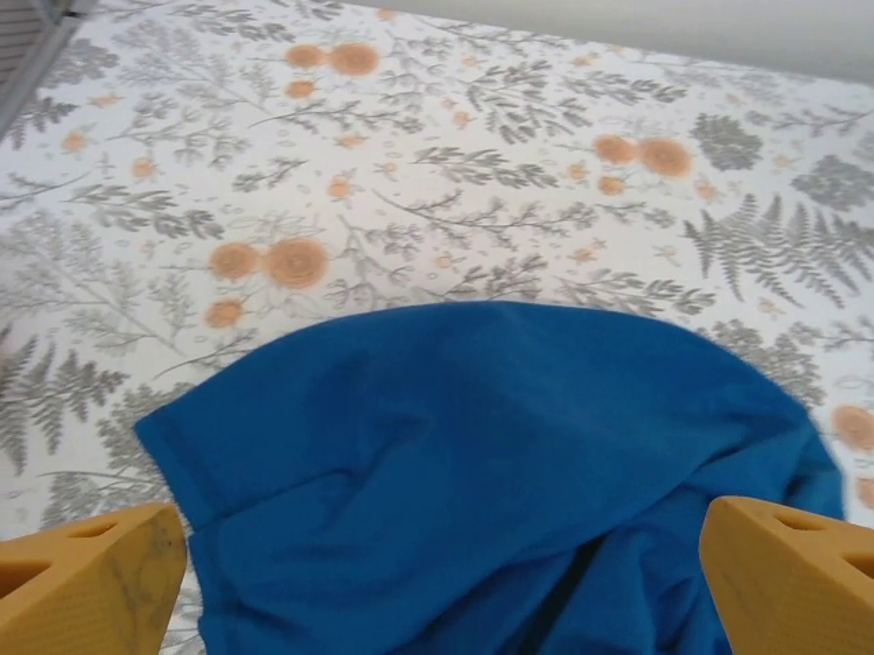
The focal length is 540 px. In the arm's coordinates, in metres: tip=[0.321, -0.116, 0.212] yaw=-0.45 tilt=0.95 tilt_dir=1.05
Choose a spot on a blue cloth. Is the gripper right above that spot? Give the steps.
Blue cloth: at (389, 481)
Spot straight below the gripper: (410, 584)
Error right in the image: about -0.009 m
Error up in the image: about 0.047 m
Image right, in the arm's axes = (cos(yaw), sin(yaw)) = (cos(-0.45), sin(-0.45)) = (0.900, -0.435)
Image up, in the arm's axes = (-sin(yaw), cos(yaw)) = (0.435, 0.900)
Move = error right * image right + error up * image up = -0.009 * (0.900, -0.435) + 0.047 * (0.435, 0.900) = (0.012, 0.046) m
New position = tip + move = (0.321, -0.116) + (0.012, 0.046) = (0.333, -0.070) m
Length of the move = sqrt(0.012^2 + 0.046^2) = 0.048 m
Lined up (within 0.02 m)? 0.048 >= 0.02, so no
